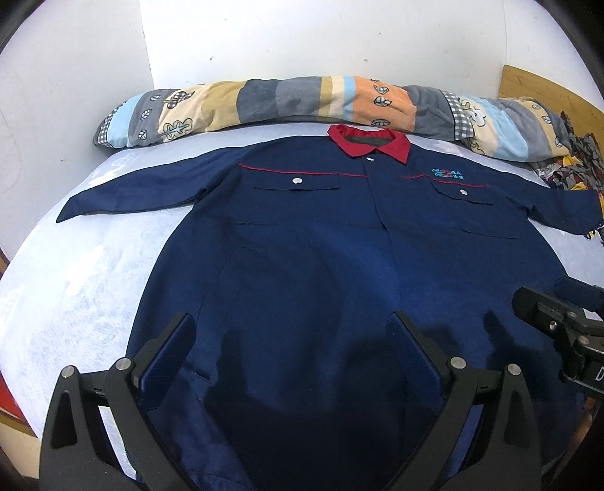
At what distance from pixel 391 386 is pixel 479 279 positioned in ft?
0.47

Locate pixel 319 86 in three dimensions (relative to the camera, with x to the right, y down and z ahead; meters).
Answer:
(0.075, -0.415, 0.496)

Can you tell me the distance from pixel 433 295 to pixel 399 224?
9.8 cm

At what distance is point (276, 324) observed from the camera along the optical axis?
165mm

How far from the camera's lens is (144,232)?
28.2cm

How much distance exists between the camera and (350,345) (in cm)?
15.2

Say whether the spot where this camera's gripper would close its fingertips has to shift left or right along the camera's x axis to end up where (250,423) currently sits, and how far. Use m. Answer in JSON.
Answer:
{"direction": "left", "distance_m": 0.025}

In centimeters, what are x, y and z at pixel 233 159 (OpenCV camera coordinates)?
(-9.7, -14.9, 37.2)

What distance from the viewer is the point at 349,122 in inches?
21.46

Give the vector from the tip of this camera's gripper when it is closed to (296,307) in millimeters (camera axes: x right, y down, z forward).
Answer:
(5, 12, 46)

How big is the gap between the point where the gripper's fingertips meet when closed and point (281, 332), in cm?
4.1

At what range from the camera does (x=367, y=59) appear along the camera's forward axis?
0.75 m

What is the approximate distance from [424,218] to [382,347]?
0.573 ft

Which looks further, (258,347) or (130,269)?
(130,269)

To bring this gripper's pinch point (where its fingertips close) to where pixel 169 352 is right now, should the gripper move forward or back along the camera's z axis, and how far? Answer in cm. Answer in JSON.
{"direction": "back", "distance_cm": 5.1}

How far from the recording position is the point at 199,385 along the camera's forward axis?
0.13m

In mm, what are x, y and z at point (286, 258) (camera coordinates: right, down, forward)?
(-4, 11, 216)

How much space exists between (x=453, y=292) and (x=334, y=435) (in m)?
0.15

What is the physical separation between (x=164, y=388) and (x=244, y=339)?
0.292 feet

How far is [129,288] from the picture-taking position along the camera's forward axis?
0.699 feet

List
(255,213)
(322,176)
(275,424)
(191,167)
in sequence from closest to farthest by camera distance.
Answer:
(275,424)
(255,213)
(322,176)
(191,167)

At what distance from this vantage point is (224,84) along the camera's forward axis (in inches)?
21.51

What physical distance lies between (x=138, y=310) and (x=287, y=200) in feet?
0.70

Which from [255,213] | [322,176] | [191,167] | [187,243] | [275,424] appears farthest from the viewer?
[191,167]

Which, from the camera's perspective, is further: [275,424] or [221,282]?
[221,282]

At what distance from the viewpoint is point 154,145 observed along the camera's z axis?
23.90 inches

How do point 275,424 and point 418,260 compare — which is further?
point 418,260
